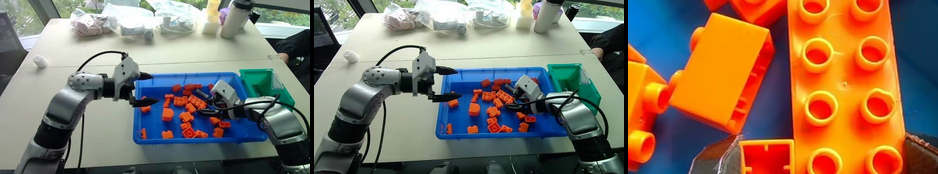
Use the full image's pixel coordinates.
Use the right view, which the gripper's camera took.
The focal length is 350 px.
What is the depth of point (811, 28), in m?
0.102
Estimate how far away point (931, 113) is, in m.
0.103
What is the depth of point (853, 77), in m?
0.099
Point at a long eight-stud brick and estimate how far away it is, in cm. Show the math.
Location: (845, 90)
Endpoints: (791, 94), (900, 89)
Apparent span = √((900 − 791)² + (94 − 89)²) = 109 px
Physical span ≈ 3.1 cm
Distance from the camera = focal length × physical span ÷ apparent span = 350 × 3.1 ÷ 109 = 10.0 cm
